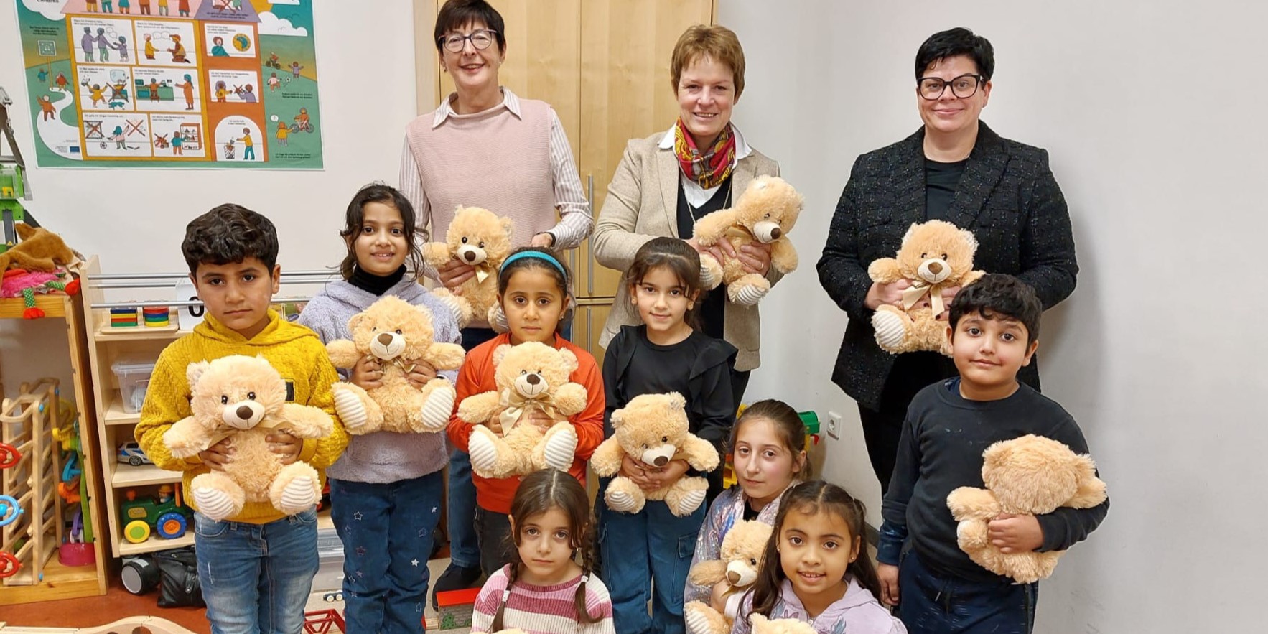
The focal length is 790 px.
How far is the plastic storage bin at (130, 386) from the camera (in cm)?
264.5
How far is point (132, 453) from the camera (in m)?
2.717
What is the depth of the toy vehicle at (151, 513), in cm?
272.1
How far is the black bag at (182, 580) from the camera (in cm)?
259.0
